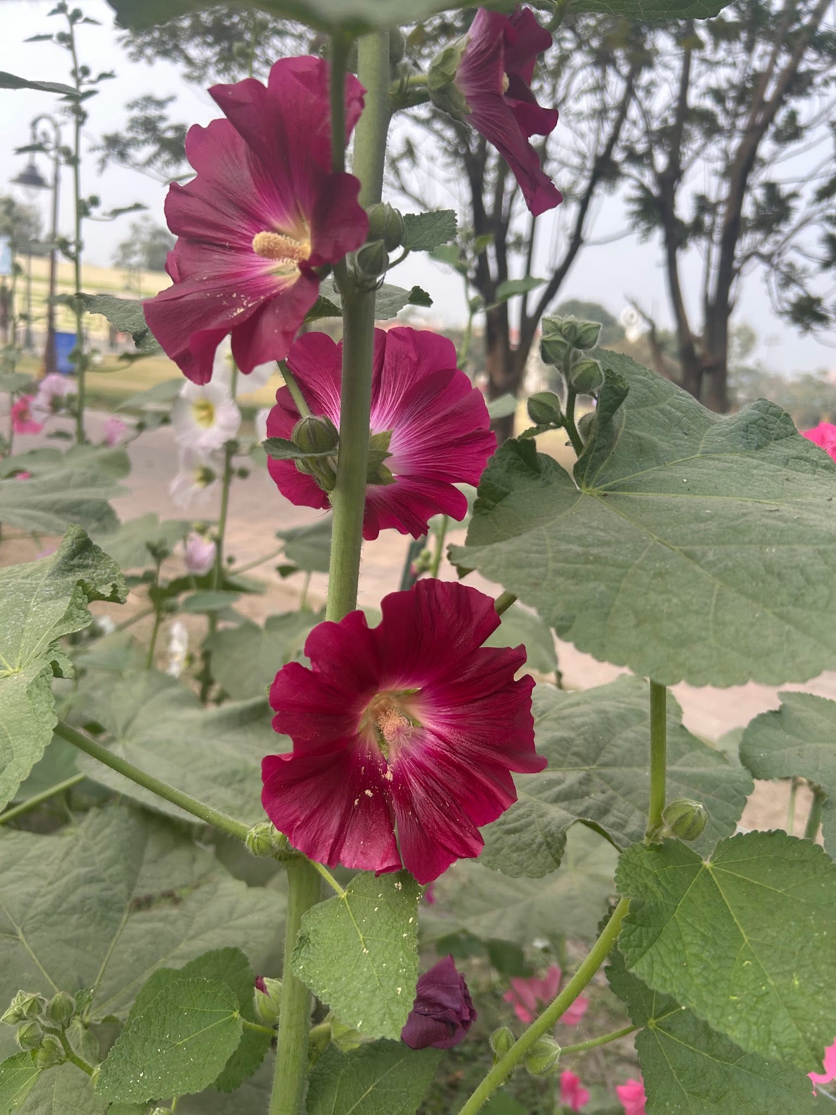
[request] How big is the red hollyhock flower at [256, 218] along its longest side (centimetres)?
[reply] 11.0 cm
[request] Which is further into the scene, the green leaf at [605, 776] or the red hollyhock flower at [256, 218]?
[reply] The green leaf
